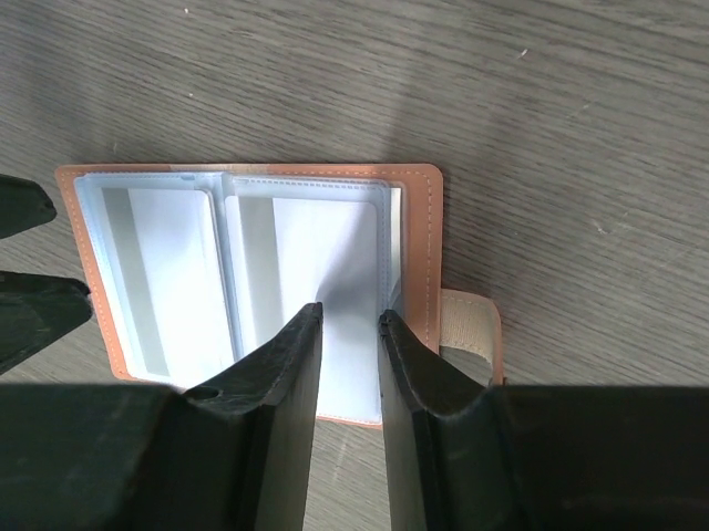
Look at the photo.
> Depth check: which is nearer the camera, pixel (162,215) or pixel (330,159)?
Pixel (330,159)
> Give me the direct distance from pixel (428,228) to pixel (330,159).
1.5 inches
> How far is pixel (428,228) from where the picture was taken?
5.4 inches
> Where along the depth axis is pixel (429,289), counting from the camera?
5.6 inches
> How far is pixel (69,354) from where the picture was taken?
9.2 inches
